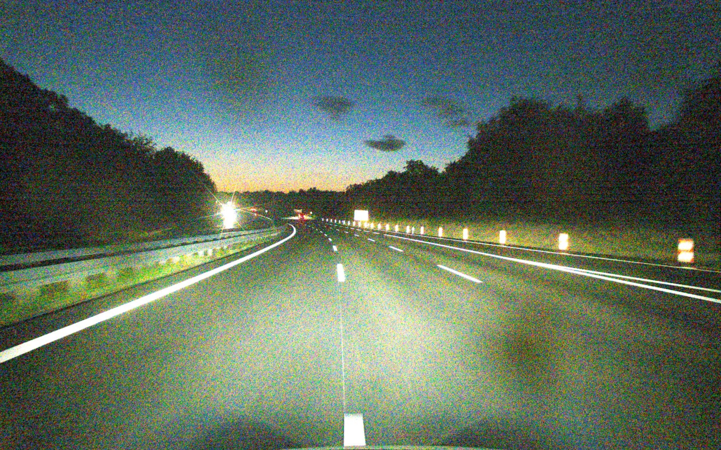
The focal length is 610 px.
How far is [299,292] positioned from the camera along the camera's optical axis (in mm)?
13505

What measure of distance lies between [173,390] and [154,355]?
61.4 inches

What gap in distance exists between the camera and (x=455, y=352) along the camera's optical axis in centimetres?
731

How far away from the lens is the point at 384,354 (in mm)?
7200

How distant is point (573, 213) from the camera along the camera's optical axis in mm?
41634

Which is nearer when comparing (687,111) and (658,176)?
(687,111)

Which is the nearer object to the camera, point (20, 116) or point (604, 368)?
point (604, 368)

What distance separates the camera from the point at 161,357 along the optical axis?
6.93m

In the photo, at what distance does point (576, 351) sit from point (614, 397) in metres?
2.00

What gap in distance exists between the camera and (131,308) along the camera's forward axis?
1083 centimetres

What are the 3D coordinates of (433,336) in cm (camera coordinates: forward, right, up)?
(835, 93, -152)

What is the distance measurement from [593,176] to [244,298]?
32.8 meters

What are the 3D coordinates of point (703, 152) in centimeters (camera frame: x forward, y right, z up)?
(2674, 1488, 289)

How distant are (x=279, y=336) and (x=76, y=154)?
2759 inches

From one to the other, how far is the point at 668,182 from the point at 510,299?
2219cm

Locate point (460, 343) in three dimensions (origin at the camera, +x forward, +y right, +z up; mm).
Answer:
(7931, 1226, -1523)

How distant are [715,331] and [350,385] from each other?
614cm

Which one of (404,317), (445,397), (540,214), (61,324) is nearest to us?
(445,397)

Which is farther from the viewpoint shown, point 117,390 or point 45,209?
point 45,209

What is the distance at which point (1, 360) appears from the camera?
6.77m

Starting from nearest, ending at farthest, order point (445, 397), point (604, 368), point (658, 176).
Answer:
point (445, 397) < point (604, 368) < point (658, 176)

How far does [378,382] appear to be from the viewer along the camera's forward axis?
233 inches

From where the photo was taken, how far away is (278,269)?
20257 mm
